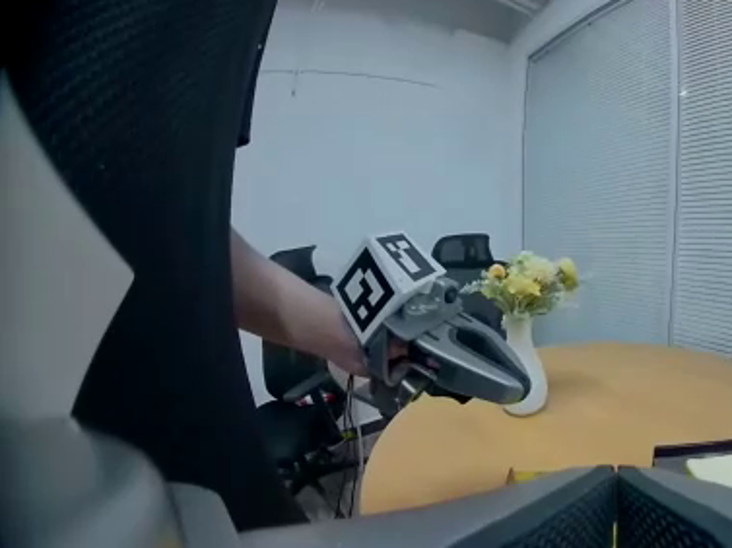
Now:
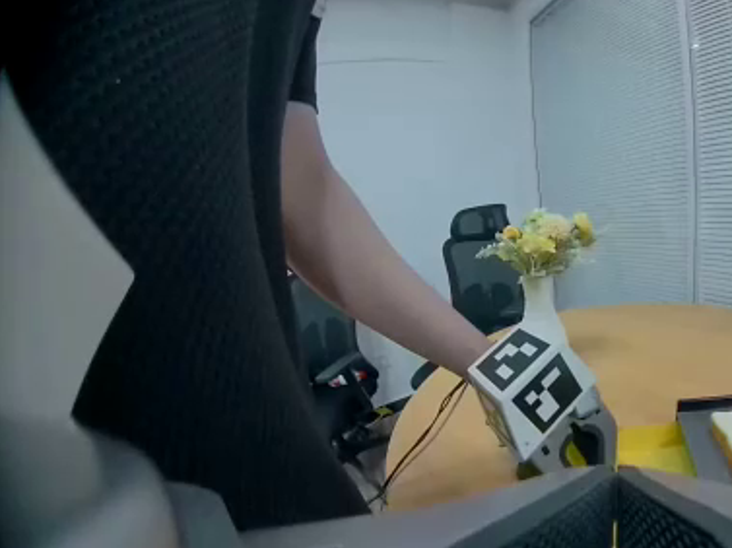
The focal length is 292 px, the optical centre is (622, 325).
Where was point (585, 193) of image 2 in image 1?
[567, 228]
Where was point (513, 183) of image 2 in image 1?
[496, 212]
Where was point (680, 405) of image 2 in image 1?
[657, 451]
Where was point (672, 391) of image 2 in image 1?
[648, 436]
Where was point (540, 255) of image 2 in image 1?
[525, 297]
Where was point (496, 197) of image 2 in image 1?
[478, 227]
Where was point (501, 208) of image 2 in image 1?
[484, 239]
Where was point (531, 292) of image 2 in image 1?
[513, 332]
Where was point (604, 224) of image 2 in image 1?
[587, 267]
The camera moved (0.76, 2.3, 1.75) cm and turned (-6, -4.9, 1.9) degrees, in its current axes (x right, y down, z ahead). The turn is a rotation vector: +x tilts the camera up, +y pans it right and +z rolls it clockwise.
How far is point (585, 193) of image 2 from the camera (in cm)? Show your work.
In image 1: (567, 228)
Lens distortion: too large to triangulate
Estimated depth ≈ 144.5 cm
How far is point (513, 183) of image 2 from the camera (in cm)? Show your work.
In image 1: (496, 212)
Lens distortion: too large to triangulate
Estimated depth ≈ 170.1 cm
